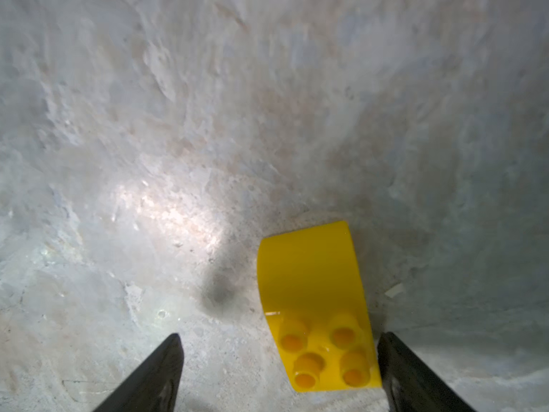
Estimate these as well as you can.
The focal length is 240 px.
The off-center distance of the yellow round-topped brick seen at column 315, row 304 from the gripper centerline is 12 millimetres to the right.
